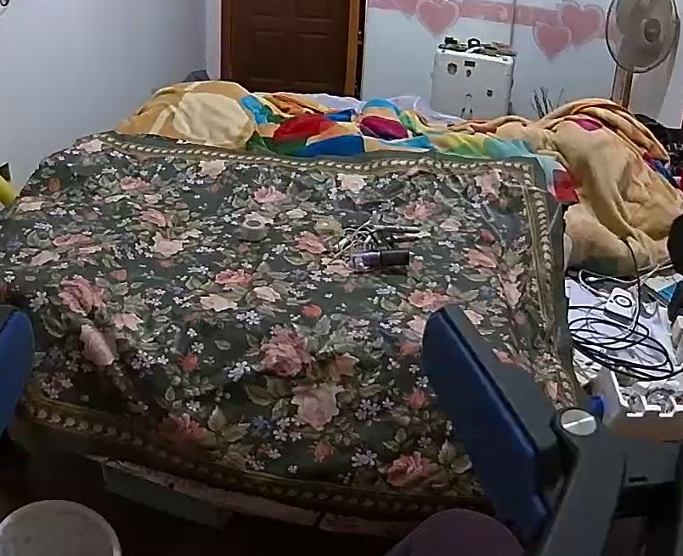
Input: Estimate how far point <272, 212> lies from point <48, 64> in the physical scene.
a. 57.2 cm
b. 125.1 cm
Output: b. 125.1 cm
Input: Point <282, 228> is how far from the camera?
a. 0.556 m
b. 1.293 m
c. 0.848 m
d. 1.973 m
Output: c. 0.848 m
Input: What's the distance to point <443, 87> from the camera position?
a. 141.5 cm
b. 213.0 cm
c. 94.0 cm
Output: b. 213.0 cm
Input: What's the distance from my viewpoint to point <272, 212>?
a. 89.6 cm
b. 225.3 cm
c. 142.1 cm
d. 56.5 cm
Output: a. 89.6 cm
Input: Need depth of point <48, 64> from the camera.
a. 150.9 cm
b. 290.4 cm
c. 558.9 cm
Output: a. 150.9 cm
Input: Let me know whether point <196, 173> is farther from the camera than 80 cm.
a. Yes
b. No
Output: a. Yes
